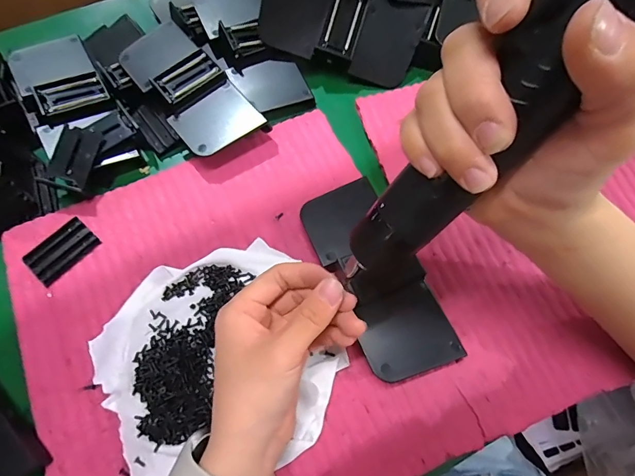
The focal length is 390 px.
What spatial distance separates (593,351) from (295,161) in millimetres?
292

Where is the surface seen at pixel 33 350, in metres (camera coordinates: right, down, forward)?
(-0.217, 0.086, 0.297)

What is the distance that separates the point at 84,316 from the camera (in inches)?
12.23

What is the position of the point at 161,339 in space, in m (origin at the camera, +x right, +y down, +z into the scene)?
(-0.121, 0.079, 0.303)

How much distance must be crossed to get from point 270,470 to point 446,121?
8.37 inches

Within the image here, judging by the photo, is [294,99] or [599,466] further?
[599,466]

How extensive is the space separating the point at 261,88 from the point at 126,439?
1.056 feet

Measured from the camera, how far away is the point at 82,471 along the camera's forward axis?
0.890 ft

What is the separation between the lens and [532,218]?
0.18 metres

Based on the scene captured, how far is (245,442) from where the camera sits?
21.6 centimetres

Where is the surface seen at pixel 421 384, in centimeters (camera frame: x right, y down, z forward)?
(7.9, 11.1, 29.6)

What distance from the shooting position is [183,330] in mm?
305

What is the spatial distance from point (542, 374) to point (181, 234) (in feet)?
1.03

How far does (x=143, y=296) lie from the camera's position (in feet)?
1.03

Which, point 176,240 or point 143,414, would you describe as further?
point 176,240

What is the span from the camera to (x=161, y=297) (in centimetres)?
31.4

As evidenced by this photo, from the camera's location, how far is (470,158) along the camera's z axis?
0.15 metres

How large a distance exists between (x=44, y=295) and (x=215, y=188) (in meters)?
0.16

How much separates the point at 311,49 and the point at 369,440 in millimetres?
358

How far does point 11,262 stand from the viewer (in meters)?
0.33

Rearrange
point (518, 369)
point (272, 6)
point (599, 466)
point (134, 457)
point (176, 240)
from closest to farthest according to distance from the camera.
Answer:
point (134, 457)
point (518, 369)
point (176, 240)
point (272, 6)
point (599, 466)

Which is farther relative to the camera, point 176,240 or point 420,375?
point 176,240

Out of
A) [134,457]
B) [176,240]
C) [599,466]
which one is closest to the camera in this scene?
[134,457]
